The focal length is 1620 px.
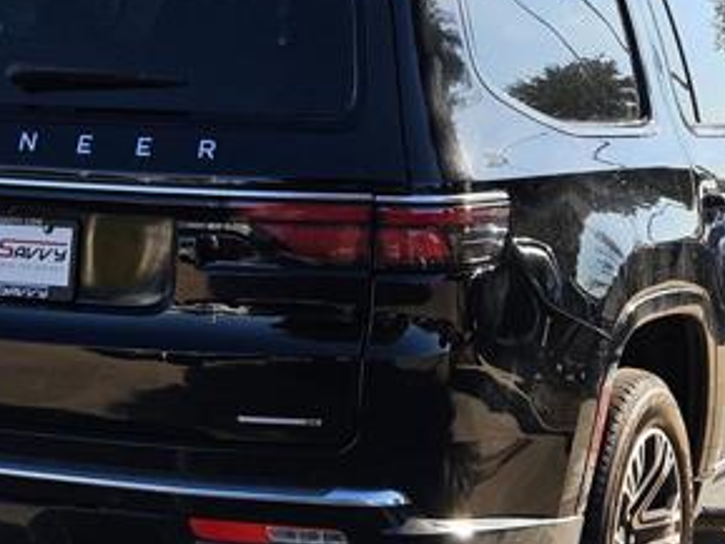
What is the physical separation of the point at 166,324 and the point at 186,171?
12.1 inches

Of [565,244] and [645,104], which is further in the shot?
[645,104]

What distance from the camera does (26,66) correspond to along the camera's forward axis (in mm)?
3450

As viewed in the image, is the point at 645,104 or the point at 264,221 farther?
the point at 645,104

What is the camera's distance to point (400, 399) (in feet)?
10.3

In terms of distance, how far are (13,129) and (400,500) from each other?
111 cm

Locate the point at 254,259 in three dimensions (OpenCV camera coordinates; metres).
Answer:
(-0.21, -0.03, 3.17)

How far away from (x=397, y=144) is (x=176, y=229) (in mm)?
473

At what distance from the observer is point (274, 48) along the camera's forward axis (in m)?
3.30

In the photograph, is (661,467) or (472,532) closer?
(472,532)

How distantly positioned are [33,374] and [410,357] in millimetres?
774

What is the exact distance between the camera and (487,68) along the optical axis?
3.43 m

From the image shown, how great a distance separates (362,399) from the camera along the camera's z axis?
3.13m

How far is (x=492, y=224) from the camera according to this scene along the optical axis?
10.6 ft

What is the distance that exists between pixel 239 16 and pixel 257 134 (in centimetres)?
30

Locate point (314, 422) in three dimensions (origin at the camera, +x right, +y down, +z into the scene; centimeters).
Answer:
(-9, 29, 315)

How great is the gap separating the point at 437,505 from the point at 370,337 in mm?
364

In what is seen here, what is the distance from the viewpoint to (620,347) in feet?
11.9

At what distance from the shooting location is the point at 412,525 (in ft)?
10.4

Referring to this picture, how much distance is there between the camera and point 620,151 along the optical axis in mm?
3828

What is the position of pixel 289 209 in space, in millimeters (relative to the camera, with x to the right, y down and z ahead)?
(-142, -123, 3147)
